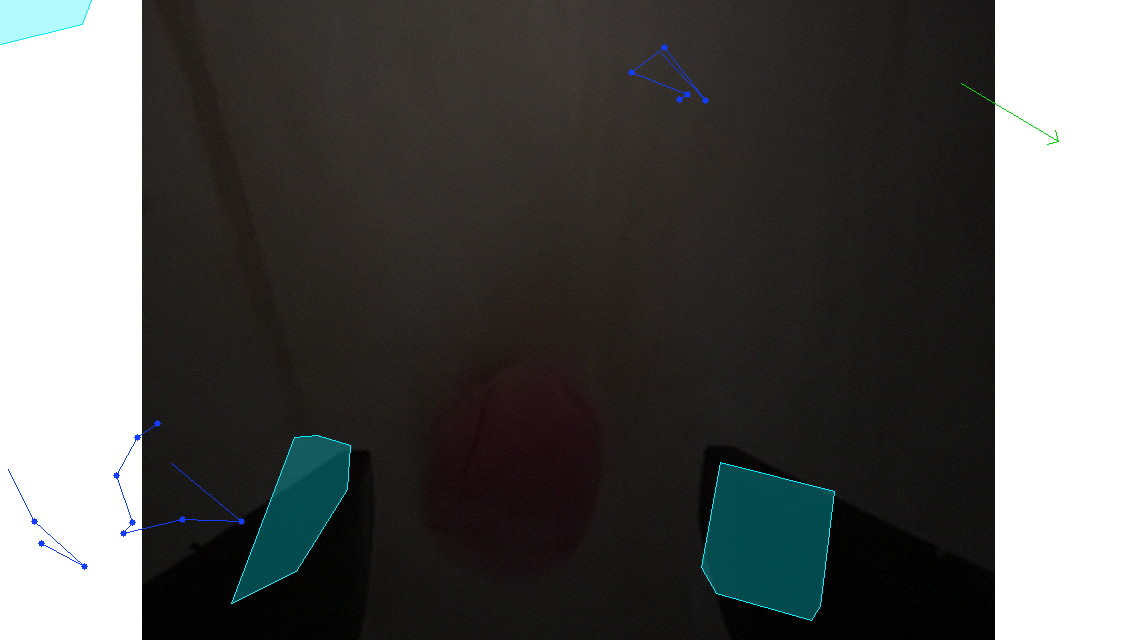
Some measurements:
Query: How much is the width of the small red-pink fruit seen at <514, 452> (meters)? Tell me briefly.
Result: roughly 0.024 meters
